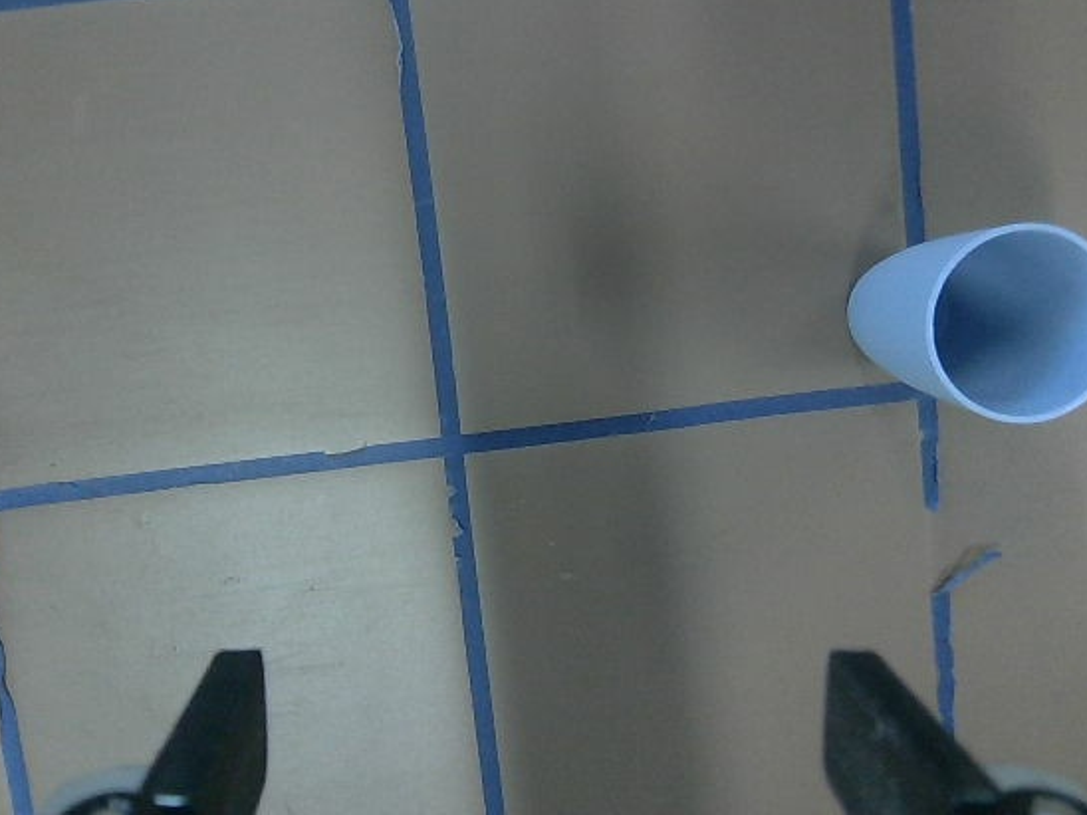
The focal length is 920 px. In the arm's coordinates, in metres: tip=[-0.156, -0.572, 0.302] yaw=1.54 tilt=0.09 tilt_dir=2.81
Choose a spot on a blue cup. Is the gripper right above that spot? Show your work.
Blue cup: at (980, 318)
Where the gripper would land: (481, 441)
Gap right in the picture ~ 0.244 m
Gap up in the picture ~ 0.058 m
Picture right, in the arm's axes = (cos(yaw), sin(yaw)) = (cos(1.54), sin(1.54)) = (0.031, 1.000)
Picture up, in the arm's axes = (-sin(yaw), cos(yaw)) = (-1.000, 0.031)
Move = gap right * picture right + gap up * picture up = 0.244 * (0.031, 1.000) + 0.058 * (-1.000, 0.031) = (-0.050, 0.246) m
Goal = tip + move = (-0.156, -0.572) + (-0.050, 0.246) = (-0.206, -0.326) m
Distance to move = sqrt((-0.050)**2 + 0.246**2) = 0.251 m
Lined up (within 0.02 m)? 0.251 >= 0.02, so no
